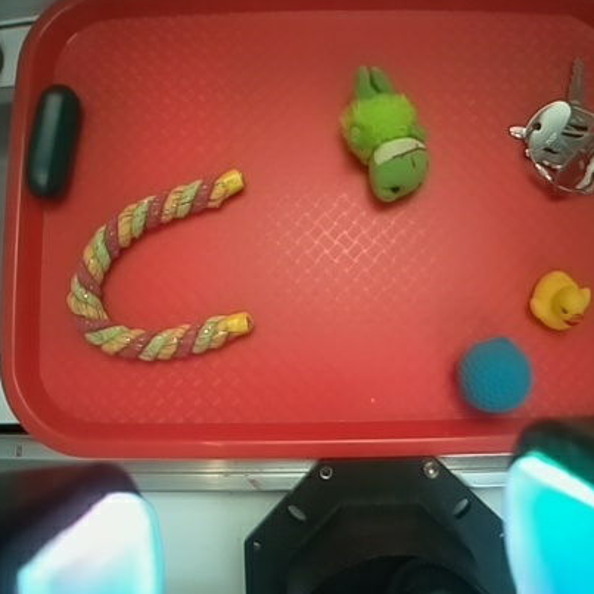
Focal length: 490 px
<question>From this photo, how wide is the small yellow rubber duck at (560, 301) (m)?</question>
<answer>0.032 meters</answer>
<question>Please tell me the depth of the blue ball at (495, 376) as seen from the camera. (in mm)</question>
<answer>270 millimeters</answer>
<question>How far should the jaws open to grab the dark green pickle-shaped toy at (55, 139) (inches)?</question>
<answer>1.0 inches</answer>
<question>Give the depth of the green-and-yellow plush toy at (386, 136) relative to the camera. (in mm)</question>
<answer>273 millimeters</answer>
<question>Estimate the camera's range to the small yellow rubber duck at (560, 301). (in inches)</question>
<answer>11.0 inches</answer>
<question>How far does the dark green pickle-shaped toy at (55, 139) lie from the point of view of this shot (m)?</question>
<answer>0.283 meters</answer>
